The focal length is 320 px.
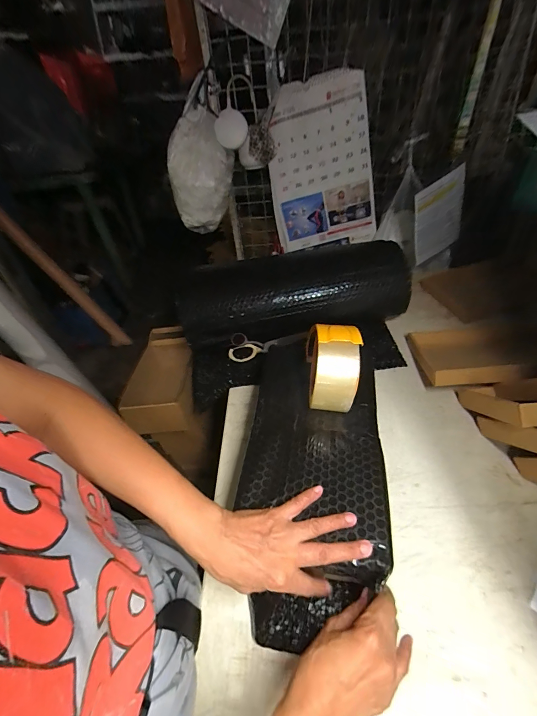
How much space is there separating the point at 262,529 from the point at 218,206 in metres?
0.938

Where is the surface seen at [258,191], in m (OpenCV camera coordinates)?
(-0.034, -0.549, 1.057)

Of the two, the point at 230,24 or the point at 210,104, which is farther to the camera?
the point at 210,104

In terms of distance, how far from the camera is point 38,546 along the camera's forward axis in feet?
0.597

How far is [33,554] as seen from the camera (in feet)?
0.581

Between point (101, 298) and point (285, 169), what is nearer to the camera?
point (285, 169)

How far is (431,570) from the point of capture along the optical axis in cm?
41.7

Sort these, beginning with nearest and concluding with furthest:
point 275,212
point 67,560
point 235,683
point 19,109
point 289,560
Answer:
point 67,560 < point 289,560 < point 235,683 < point 275,212 < point 19,109

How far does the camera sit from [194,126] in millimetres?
884

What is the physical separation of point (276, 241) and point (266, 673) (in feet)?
3.748

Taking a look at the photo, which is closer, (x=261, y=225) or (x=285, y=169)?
(x=285, y=169)

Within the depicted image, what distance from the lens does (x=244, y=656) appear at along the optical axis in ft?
1.219

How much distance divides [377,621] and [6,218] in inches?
69.51

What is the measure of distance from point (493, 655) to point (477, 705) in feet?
0.168

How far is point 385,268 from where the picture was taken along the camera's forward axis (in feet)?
2.303

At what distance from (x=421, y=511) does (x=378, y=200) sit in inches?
38.83

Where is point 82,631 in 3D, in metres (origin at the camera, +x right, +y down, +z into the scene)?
(-0.107, 0.157, 0.183)

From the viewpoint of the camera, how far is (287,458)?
40.8cm

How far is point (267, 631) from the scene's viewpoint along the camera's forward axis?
1.253 ft

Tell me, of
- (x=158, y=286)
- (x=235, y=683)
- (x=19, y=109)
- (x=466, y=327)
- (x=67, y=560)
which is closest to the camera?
(x=67, y=560)

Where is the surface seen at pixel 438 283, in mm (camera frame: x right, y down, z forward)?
(463, -204, 875)

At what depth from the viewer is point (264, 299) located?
2.300 feet

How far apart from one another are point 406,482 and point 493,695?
0.231m
